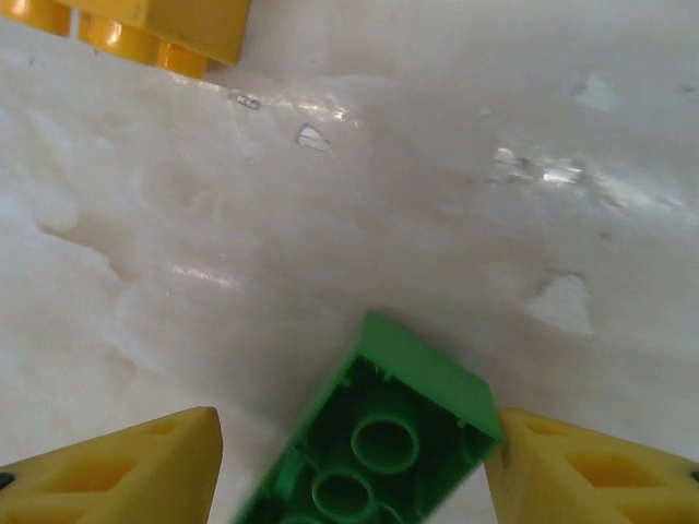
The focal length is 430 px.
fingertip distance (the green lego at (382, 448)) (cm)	1.1
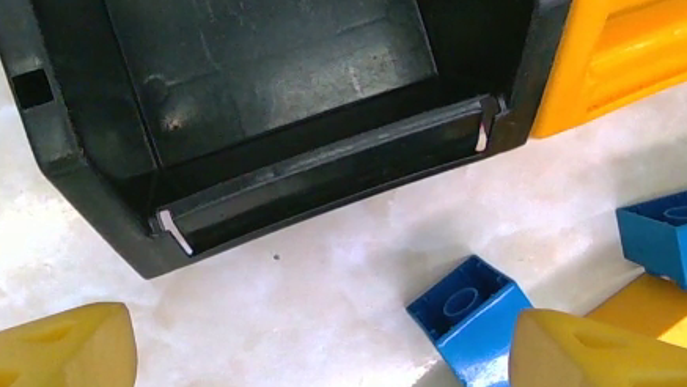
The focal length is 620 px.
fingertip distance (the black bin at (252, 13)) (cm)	13.0
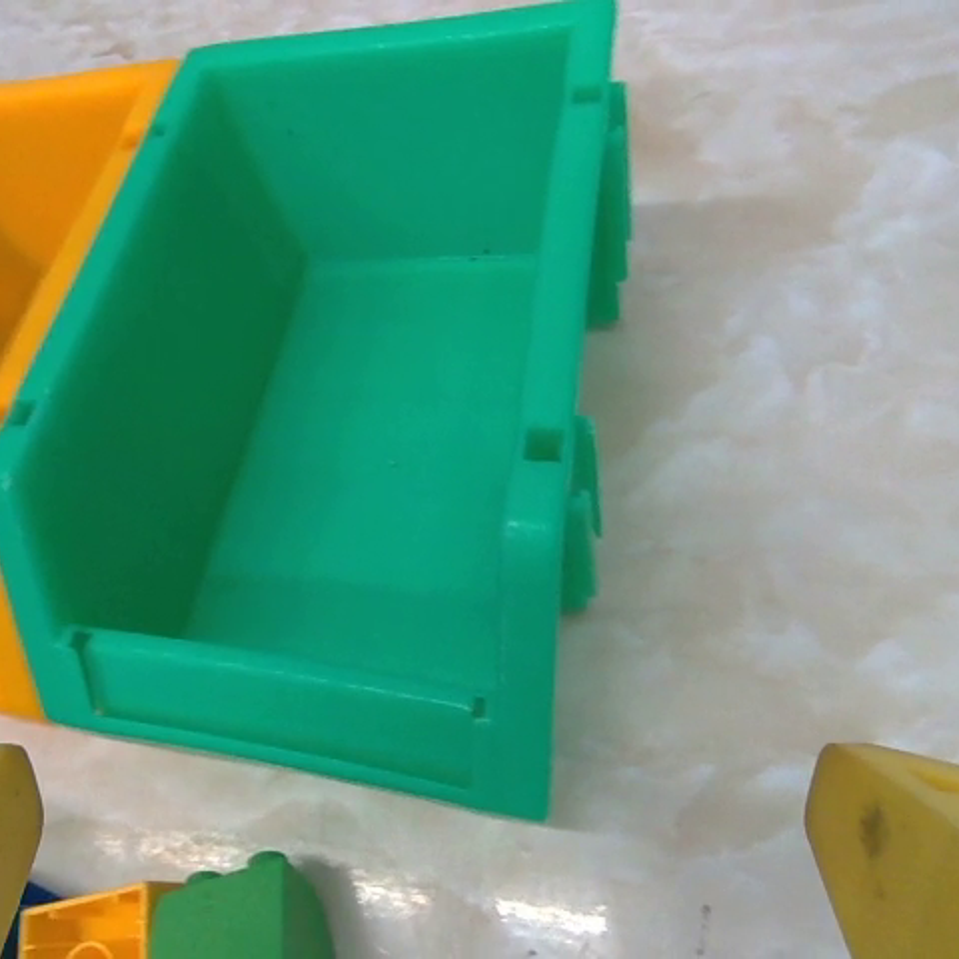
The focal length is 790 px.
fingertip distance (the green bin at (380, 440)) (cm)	15.1
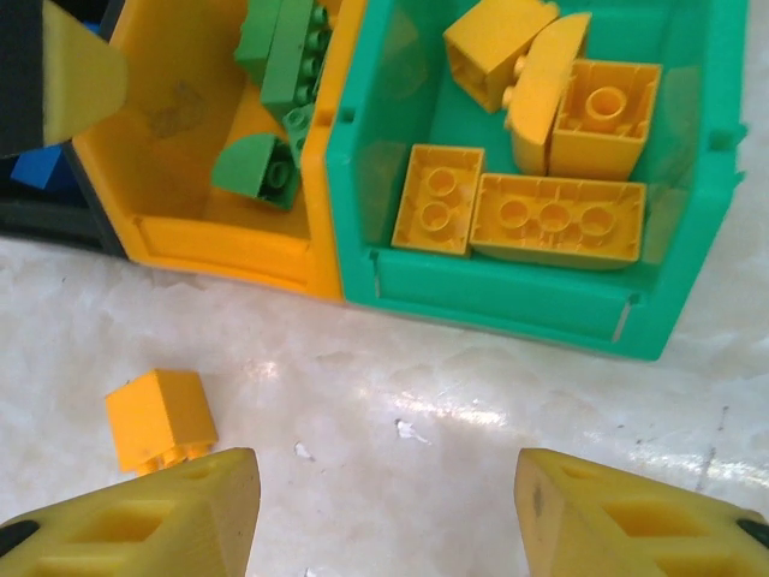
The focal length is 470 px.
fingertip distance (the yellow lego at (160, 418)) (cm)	16.1
